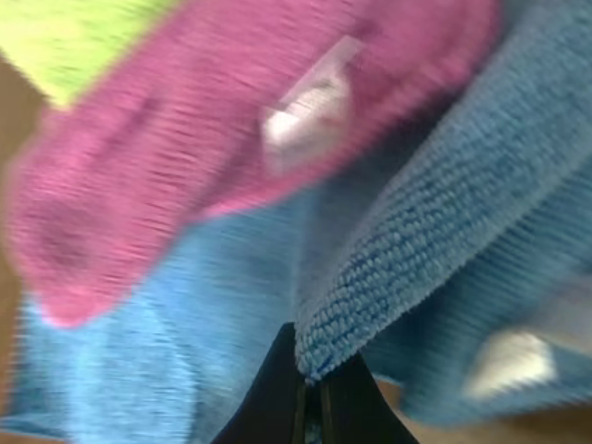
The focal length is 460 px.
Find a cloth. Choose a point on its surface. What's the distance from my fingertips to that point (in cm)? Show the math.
Where the fingertips would meet: at (305, 356), depth ≈ 9.5 cm
Cloth: at (147, 163), depth ≈ 12.0 cm
Forward = object depth − fingertip depth = 12.0 − 9.5 = 2.5 cm
Right of the fingertips ≈ -4.2 cm
Down from the fingertips ≈ -4.2 cm
Straight-line distance = √(forward² + right² + down²) = √(2.5² + (-4.2)² + (-4.2)²) = 6.4 cm
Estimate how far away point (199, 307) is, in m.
0.13
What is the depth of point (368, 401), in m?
0.06
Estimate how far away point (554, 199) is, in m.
0.10
